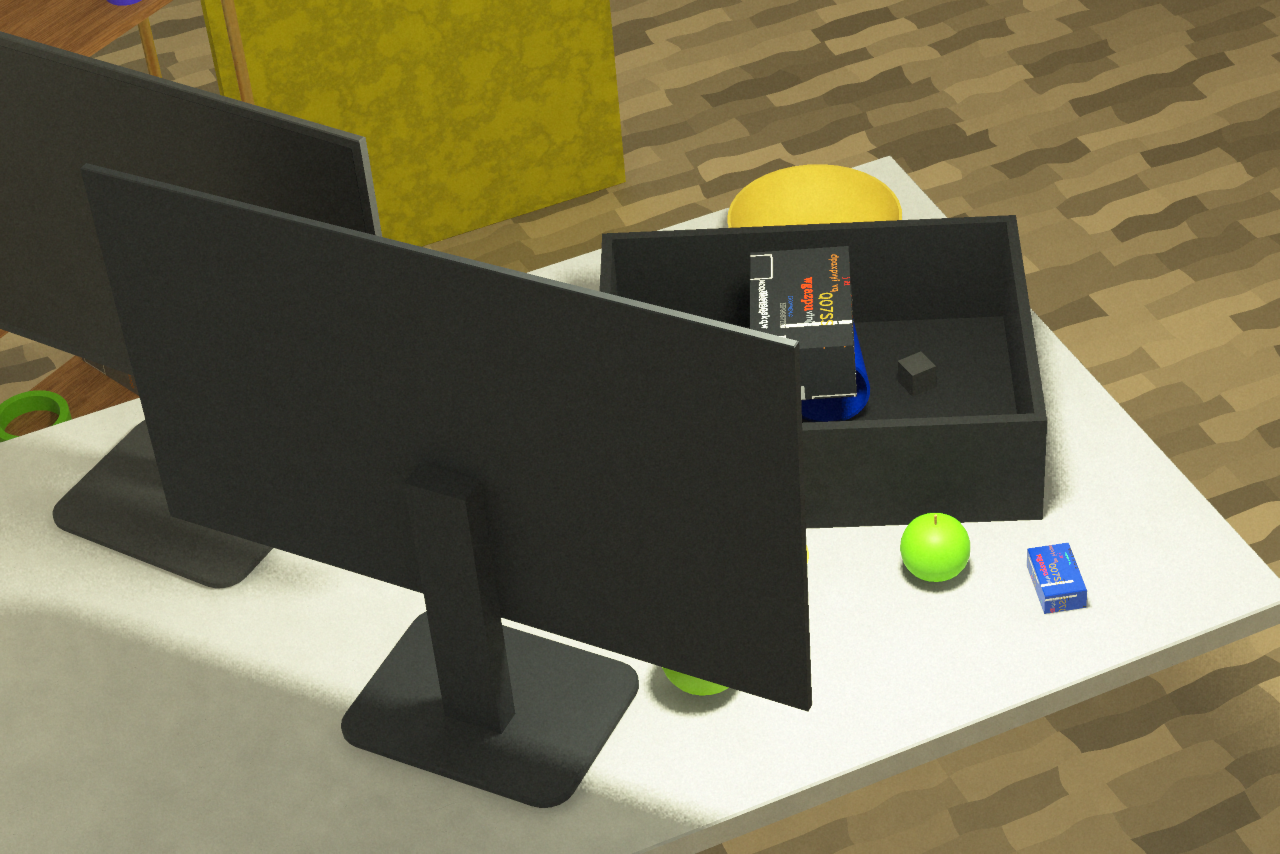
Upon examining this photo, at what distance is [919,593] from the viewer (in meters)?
2.288

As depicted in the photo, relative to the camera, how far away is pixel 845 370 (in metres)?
2.339

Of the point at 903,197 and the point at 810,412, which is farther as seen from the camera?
the point at 903,197

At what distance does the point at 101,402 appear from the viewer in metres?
3.261

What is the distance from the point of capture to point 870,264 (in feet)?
8.277

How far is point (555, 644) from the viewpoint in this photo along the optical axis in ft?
7.409

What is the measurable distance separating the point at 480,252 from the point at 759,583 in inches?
78.69

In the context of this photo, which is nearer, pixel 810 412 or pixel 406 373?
pixel 406 373

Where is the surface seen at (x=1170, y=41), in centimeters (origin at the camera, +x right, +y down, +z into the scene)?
(85.8, -62.3, 418.3)

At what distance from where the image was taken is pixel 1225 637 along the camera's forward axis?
7.374ft

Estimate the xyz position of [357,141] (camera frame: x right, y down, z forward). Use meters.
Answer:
(-0.218, -0.220, 1.996)

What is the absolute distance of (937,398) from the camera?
8.128 feet

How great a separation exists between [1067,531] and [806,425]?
262mm

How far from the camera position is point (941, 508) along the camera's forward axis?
234.0cm

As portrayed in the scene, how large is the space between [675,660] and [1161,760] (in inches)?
46.28

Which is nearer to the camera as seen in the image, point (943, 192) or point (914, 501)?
point (914, 501)

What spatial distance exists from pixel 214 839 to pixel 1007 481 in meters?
0.762

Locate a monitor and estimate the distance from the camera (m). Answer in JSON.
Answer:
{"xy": [473, 469], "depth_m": 2.020}
